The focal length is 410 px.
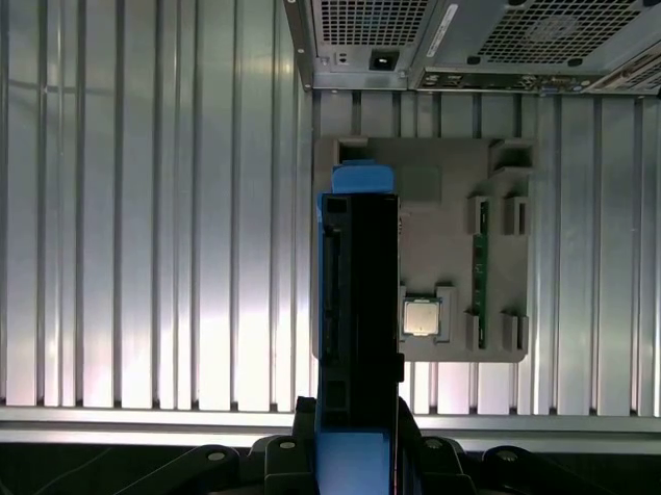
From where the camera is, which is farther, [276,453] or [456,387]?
[456,387]

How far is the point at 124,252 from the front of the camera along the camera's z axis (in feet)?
1.35

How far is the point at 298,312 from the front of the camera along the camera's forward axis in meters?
0.41

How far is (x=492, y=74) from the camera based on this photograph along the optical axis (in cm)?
35.6

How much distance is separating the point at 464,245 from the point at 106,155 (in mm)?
366

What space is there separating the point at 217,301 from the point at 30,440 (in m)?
0.24

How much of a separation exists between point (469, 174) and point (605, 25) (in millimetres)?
154

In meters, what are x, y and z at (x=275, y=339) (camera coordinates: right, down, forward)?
(-0.055, 0.093, 0.413)

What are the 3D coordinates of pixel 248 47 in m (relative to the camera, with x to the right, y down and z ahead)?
(-0.082, -0.199, 0.409)

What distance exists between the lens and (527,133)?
404 mm

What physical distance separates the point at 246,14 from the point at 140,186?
7.95 inches

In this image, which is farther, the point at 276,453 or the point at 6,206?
the point at 6,206

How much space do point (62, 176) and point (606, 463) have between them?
0.62 meters

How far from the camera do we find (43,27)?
411mm

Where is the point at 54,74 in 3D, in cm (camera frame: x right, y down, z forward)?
(-27.7, -17.4, 41.1)

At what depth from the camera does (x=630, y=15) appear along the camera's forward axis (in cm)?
26.7

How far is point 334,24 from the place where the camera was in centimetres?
30.3

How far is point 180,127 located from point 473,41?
278mm

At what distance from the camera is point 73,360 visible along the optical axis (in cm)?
41.5

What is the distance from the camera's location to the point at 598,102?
1.323 feet
